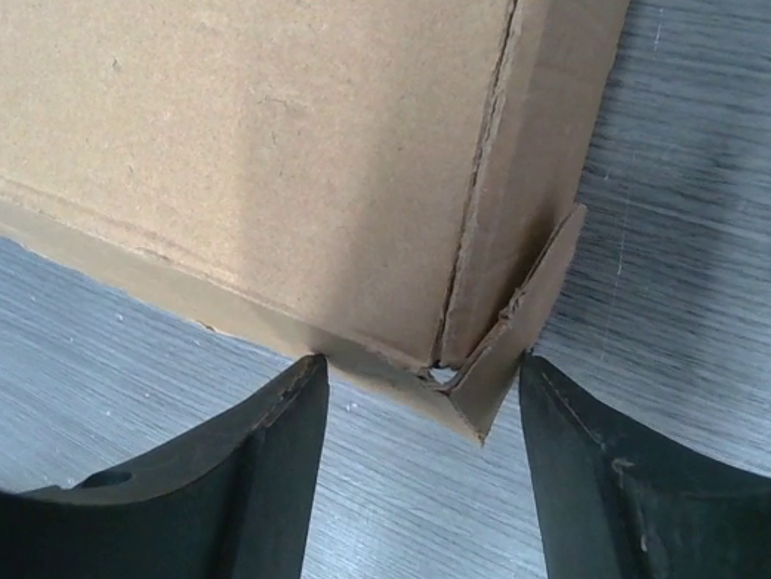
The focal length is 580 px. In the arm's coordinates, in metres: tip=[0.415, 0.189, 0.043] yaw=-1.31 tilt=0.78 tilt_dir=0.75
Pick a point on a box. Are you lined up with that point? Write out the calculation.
Box: at (305, 139)
Going straight down, the gripper lands at: (418, 363)
Offset right in the picture: about -0.013 m
Offset up in the picture: about 0.054 m
Picture right, in the arm's axes = (cos(yaw), sin(yaw)) = (cos(-1.31), sin(-1.31)) = (0.258, -0.966)
Picture up, in the arm's axes = (-sin(yaw), cos(yaw)) = (0.966, 0.258)
Move = offset right * picture right + offset up * picture up = -0.013 * (0.258, -0.966) + 0.054 * (0.966, 0.258) = (0.049, 0.026) m
Goal = tip + move = (0.415, 0.189) + (0.049, 0.026) = (0.464, 0.215) m
Distance to move = sqrt(0.049^2 + 0.026^2) = 0.055 m
Lined up (within 0.02 m)? 0.055 >= 0.02, so no
